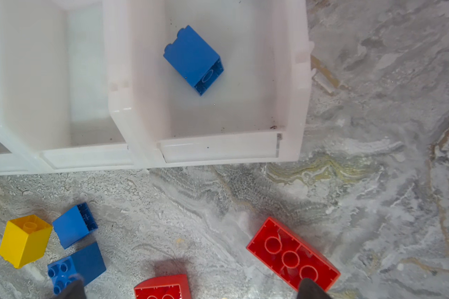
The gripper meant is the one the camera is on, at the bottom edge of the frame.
Prompt: Robot self-check: advance 6 centimetres in gripper direction; still short of the containers at (294, 61)?
Response: Yes.

Prompt: sideways and vertical correction to aim the gripper at the containers at (294, 61)? [cm] A rough figure will do.
Response: Right 6 centimetres, up 7 centimetres.

